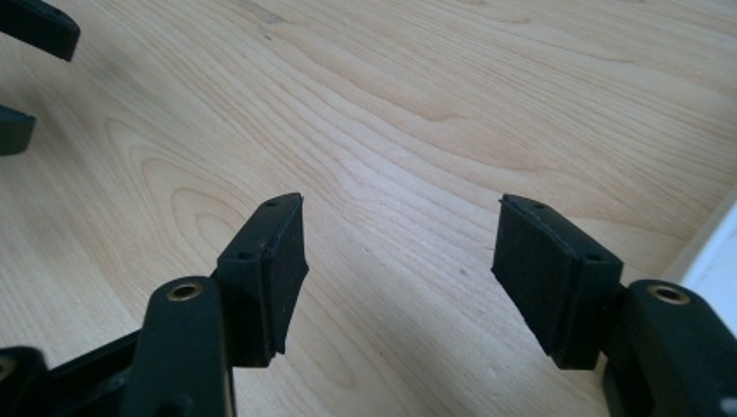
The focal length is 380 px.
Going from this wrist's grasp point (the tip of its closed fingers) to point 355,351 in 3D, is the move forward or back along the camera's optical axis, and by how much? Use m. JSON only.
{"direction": "forward", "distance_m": 0.028}

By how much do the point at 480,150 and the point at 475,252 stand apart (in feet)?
0.182

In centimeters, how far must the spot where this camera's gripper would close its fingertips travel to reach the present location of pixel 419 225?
5.6

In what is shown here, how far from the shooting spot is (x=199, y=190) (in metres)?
0.184

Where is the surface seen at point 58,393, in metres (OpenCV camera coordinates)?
(-0.051, 0.030, 0.061)

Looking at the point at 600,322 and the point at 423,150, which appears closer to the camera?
the point at 600,322

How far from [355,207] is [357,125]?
0.166 ft

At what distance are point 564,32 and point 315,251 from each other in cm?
20.1

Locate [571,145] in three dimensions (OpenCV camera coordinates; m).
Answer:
(0.100, -0.031, 0.184)

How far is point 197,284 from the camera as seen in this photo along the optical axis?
70 millimetres

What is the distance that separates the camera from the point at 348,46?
0.771ft

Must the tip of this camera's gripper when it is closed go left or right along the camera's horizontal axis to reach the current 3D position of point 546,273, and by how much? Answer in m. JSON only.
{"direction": "right", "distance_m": 0.030}

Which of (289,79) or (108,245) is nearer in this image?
(108,245)

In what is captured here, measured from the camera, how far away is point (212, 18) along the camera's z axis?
0.260 meters

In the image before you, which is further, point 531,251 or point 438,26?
point 438,26

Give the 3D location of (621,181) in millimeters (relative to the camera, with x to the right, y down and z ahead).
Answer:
(116, -12, 172)

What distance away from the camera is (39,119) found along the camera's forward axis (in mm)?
217

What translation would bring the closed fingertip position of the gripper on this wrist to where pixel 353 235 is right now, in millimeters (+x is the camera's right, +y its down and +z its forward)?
(-15, 5, 54)

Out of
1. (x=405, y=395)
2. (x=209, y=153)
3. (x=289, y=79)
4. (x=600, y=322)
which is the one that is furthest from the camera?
(x=289, y=79)

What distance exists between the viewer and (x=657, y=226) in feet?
0.522

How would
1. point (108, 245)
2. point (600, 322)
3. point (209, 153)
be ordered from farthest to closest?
point (209, 153) → point (108, 245) → point (600, 322)

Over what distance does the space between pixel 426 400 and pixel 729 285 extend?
124 mm

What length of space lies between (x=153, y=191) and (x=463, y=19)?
0.209 m

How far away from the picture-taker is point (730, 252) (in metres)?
0.149

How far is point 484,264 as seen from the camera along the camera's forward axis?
15.5 cm

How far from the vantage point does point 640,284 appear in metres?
0.070

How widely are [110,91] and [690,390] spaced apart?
0.927 feet
